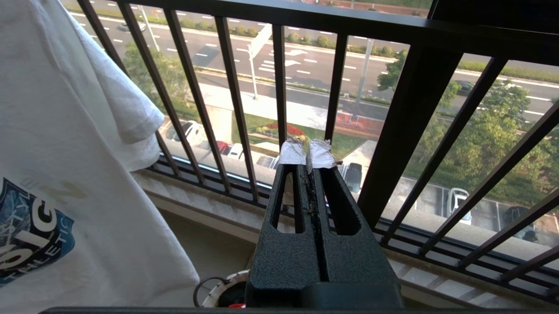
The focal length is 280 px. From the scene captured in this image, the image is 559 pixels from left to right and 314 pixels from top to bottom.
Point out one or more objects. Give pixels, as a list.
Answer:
- garment (65,153)

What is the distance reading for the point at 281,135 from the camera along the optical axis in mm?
761
